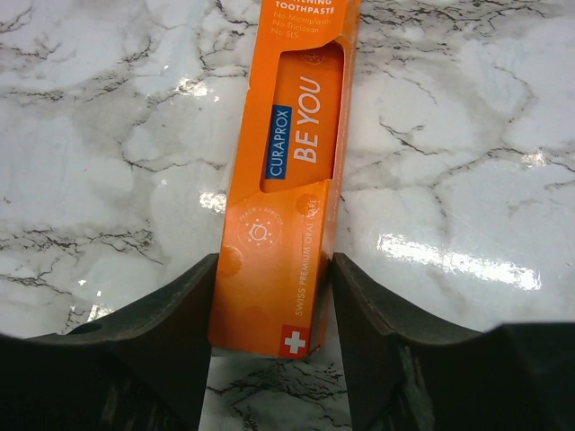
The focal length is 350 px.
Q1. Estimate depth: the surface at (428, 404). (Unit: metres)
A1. 0.057 m

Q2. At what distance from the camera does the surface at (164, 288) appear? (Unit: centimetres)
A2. 10.5 cm

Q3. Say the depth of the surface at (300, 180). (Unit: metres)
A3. 0.132 m

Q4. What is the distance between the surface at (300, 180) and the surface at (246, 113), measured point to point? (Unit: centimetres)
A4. 3.3 cm

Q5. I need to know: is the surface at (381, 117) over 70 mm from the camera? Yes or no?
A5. yes

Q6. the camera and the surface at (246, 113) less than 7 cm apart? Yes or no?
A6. no

